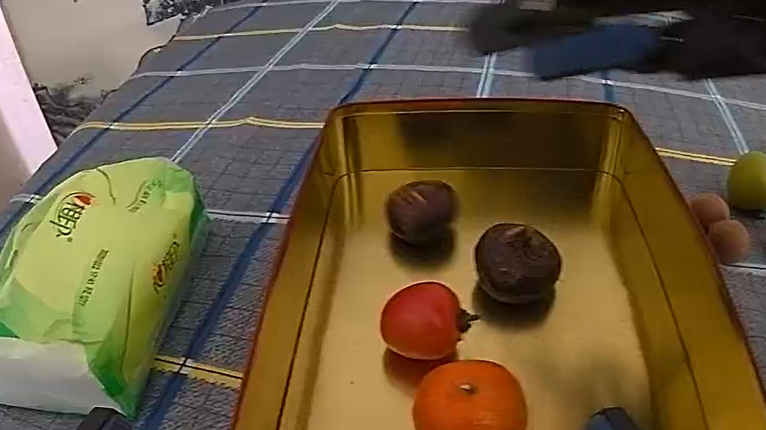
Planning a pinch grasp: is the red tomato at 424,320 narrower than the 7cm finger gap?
Yes.
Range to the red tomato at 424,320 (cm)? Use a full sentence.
In camera coordinates, the red tomato at 424,320 has a depth of 21.4cm.
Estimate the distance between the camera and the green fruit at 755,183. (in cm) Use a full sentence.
The green fruit at 755,183 has a depth from the camera of 25.8cm.
